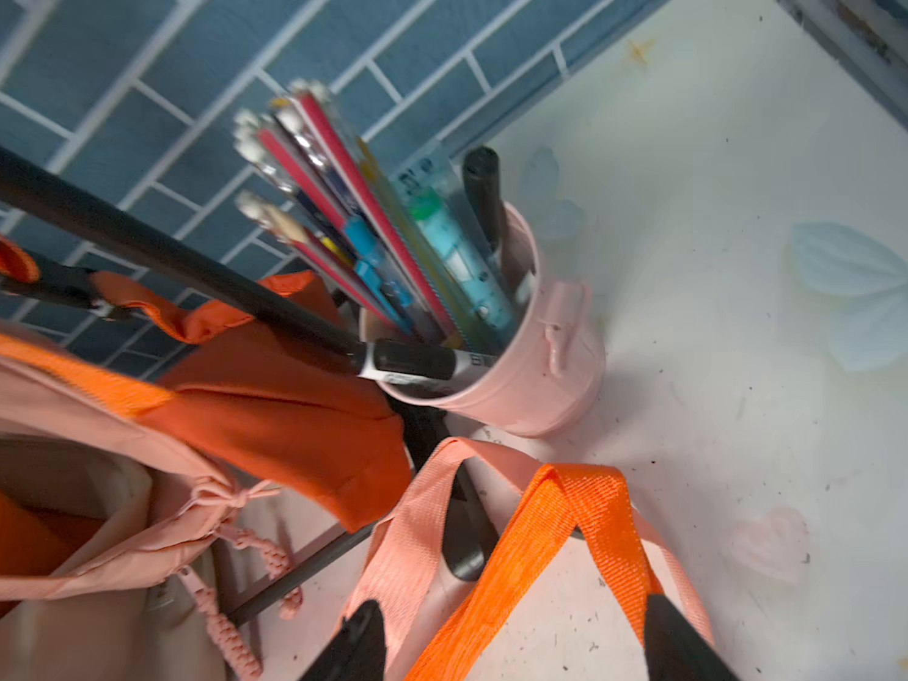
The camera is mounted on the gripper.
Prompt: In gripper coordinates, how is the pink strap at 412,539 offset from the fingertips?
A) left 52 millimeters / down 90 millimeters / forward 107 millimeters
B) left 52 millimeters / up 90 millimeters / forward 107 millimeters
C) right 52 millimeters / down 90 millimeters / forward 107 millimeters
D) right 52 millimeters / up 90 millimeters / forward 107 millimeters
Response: A

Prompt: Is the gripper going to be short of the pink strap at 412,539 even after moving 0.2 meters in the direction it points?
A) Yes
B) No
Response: B

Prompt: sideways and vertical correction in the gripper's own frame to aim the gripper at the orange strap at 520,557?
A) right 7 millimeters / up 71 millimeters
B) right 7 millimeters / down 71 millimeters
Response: B

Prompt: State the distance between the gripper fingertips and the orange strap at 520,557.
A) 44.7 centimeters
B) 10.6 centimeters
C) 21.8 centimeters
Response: B

